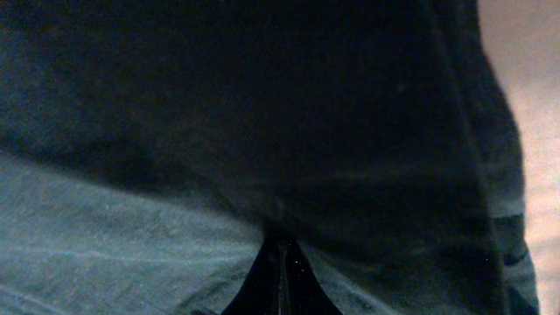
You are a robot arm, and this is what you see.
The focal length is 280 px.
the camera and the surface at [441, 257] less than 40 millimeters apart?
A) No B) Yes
A)
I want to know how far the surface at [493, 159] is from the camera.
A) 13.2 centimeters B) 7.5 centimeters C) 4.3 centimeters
B)
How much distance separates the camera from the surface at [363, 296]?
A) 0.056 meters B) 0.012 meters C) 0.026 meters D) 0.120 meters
D)
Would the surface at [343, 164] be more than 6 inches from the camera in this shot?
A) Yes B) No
B)
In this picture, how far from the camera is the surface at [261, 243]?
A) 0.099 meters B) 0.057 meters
A)
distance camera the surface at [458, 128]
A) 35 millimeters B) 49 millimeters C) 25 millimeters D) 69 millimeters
D)
